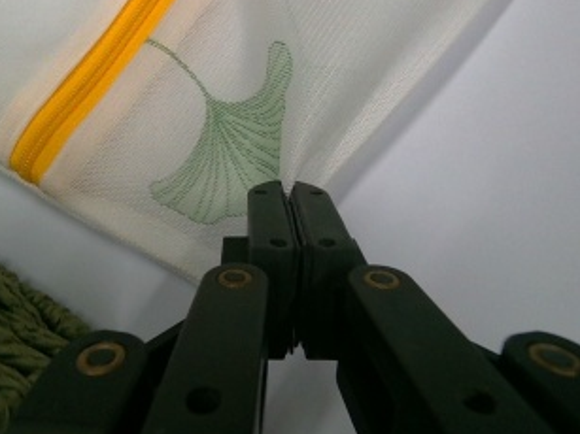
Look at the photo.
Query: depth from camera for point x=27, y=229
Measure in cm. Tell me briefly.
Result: Roughly 11.6 cm.
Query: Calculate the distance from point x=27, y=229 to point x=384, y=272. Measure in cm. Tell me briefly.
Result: Close to 10.3 cm.
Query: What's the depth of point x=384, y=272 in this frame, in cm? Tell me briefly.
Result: 7.6 cm or so.
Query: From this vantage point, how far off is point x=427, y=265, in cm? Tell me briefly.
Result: Close to 12.3 cm.
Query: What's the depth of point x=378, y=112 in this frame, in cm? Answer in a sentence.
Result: The camera is 11.3 cm from point x=378, y=112.
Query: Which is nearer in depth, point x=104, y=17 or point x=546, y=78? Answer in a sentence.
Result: Point x=104, y=17 sits closer.
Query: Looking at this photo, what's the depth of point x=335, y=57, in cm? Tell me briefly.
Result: Roughly 11.1 cm from the viewpoint.
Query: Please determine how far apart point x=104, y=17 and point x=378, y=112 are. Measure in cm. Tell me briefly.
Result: Just about 7.8 cm.
